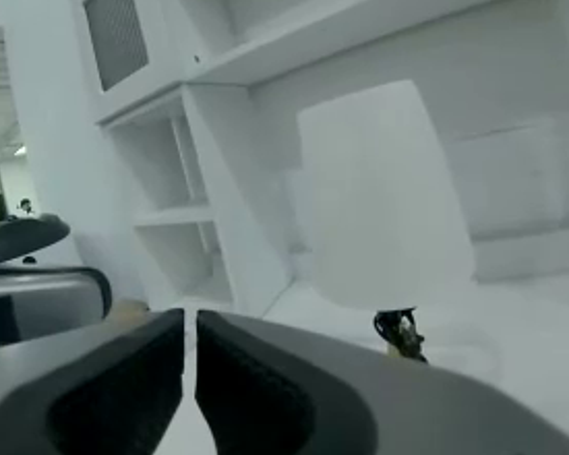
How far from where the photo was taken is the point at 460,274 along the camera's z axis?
0.27m

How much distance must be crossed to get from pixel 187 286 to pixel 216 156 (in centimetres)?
45.0

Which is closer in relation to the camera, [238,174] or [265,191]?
[238,174]

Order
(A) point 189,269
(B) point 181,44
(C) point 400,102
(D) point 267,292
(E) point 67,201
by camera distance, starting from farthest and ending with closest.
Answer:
(E) point 67,201, (A) point 189,269, (D) point 267,292, (B) point 181,44, (C) point 400,102

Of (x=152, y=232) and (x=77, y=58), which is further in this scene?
(x=77, y=58)

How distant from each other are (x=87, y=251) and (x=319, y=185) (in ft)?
4.66

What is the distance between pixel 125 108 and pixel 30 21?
54.62 inches

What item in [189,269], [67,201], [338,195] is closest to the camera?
[338,195]

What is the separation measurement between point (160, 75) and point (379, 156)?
1.463 feet

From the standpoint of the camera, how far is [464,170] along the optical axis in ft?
2.00

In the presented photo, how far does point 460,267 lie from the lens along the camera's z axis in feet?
0.88

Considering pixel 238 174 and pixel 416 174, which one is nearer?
pixel 416 174

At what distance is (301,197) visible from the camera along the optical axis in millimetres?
772

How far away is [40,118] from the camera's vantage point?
1241mm

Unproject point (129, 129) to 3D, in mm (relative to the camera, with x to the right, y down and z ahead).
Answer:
(-382, -241, 685)

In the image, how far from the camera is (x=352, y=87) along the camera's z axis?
63.2 cm

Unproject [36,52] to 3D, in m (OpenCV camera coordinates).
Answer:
(-1.256, -0.885, 1.097)

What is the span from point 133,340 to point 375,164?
0.741 feet

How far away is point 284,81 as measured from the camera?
0.68 m

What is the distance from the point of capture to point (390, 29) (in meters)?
0.53

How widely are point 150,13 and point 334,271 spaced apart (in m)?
0.55

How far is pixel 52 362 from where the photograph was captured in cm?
6.1

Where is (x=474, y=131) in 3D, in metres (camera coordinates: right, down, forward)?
(0.373, -0.164, 0.576)
